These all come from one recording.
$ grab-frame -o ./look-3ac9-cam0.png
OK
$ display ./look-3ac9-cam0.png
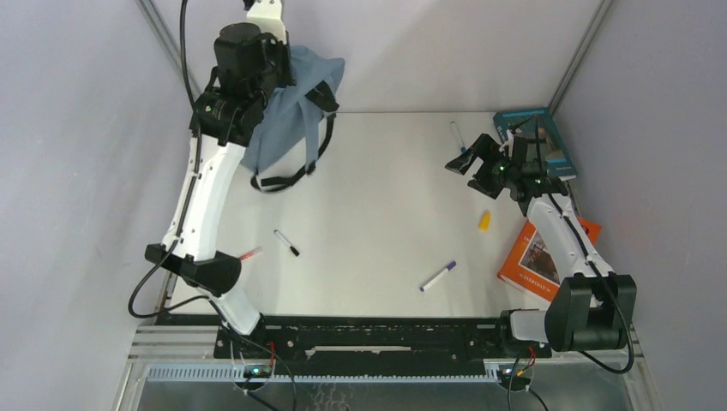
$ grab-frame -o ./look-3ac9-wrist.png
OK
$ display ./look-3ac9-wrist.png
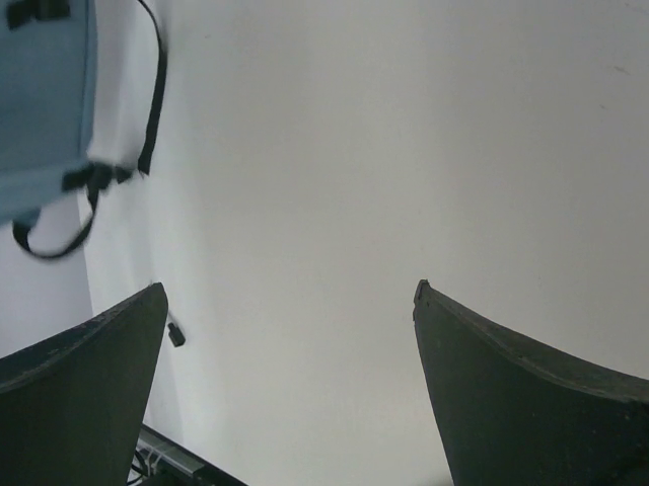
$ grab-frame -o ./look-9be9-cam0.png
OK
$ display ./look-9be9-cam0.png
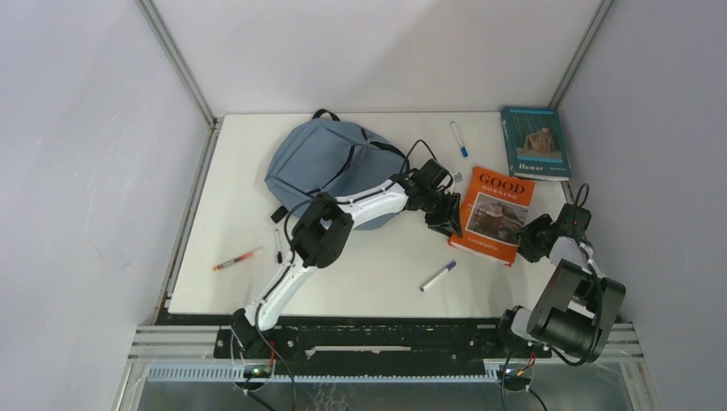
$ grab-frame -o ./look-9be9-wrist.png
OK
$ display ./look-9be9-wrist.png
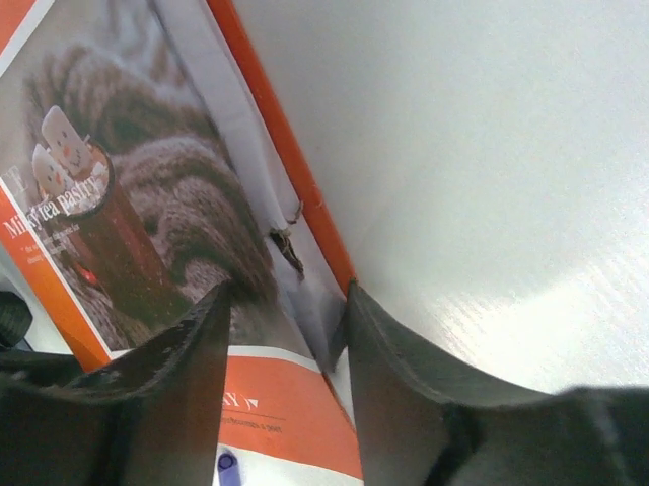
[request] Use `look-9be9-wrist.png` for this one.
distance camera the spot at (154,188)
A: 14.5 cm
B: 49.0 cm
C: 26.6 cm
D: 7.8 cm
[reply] A: 14.5 cm
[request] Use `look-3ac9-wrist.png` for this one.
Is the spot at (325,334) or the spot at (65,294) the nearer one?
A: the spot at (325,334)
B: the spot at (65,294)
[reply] A: the spot at (325,334)
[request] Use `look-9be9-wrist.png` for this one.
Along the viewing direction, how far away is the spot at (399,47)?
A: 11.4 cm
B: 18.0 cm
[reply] A: 11.4 cm
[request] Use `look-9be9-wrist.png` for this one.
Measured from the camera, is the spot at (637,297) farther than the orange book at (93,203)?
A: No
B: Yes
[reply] A: No
